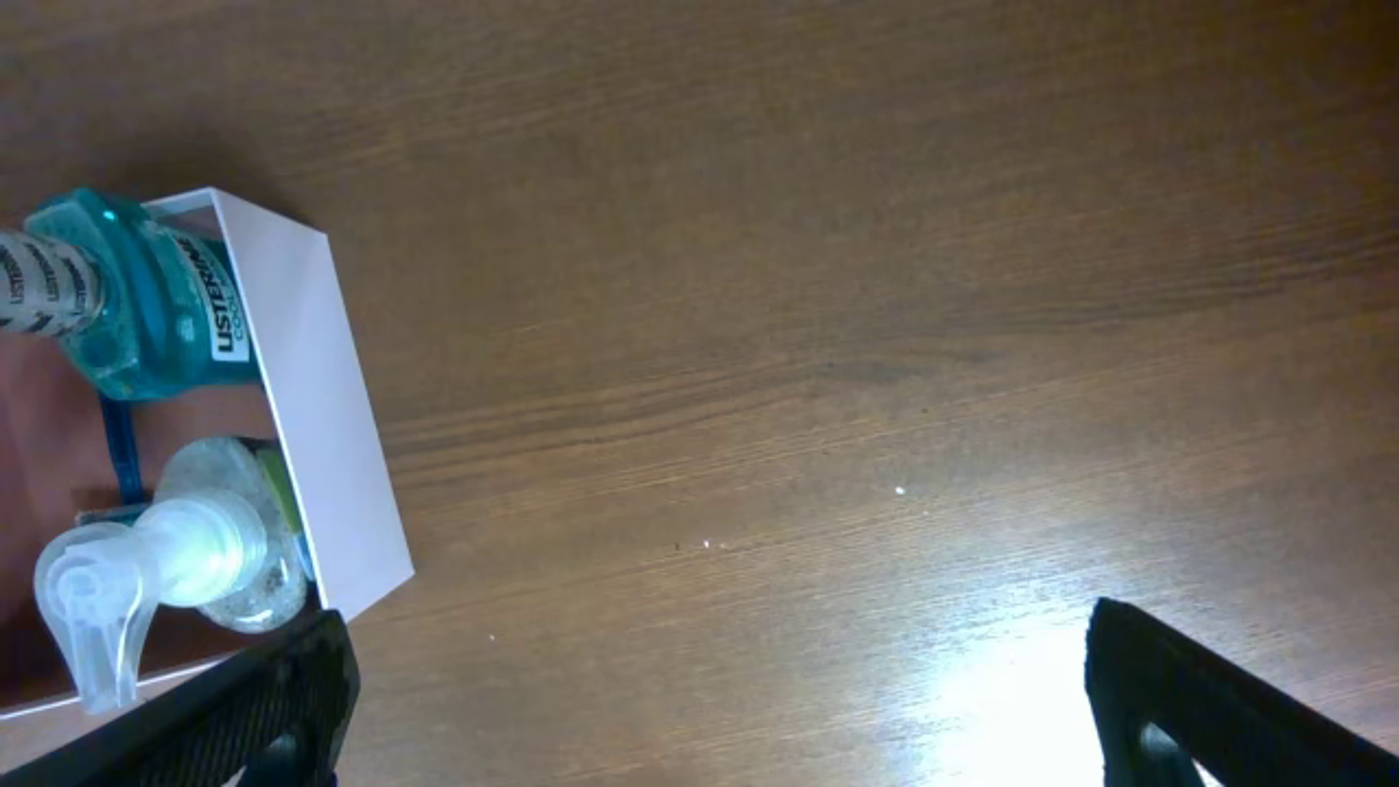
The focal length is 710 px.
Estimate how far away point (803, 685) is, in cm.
38.8
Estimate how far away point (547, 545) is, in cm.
38.5
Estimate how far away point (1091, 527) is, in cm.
38.9
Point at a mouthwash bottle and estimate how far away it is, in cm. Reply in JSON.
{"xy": [119, 285], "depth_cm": 24.5}
